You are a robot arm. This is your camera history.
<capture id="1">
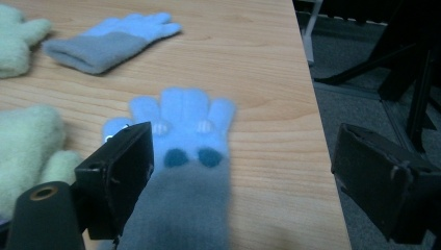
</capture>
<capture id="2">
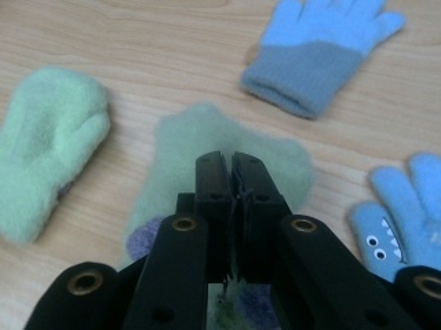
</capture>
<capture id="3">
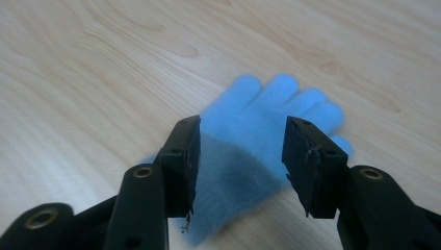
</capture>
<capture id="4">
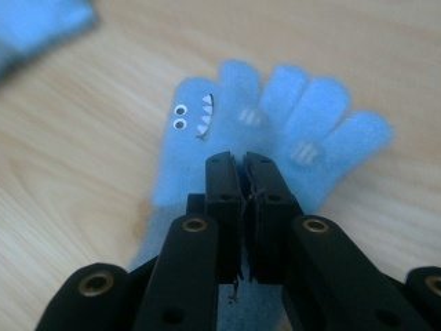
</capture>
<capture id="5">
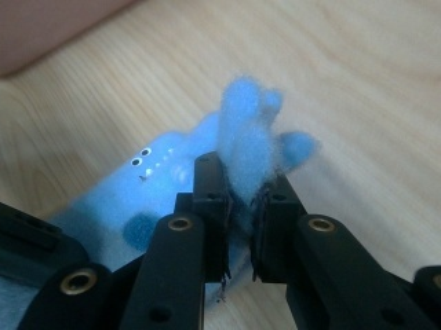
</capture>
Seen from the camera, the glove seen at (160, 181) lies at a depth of 11.2 centimeters.
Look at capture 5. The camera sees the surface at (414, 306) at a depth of 5.0 centimeters.
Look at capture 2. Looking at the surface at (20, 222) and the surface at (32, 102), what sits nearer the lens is the surface at (20, 222).
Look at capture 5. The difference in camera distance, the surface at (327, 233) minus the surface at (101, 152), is -11.5 centimeters.
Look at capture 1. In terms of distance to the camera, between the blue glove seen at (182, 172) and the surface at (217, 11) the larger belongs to the surface at (217, 11).
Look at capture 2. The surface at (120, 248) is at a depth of 16.7 centimeters.
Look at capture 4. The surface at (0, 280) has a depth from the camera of 13.3 centimeters.
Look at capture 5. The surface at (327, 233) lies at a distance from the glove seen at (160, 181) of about 6.4 centimeters.
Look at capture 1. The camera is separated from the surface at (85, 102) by 17.3 centimeters.
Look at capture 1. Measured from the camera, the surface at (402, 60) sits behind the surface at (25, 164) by 95.3 centimeters.
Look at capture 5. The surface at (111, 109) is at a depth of 20.0 centimeters.
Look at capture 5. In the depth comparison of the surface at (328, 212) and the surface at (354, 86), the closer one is the surface at (328, 212).
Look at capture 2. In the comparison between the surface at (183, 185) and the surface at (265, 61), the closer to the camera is the surface at (183, 185).
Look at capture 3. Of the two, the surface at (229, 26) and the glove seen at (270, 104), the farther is the surface at (229, 26).
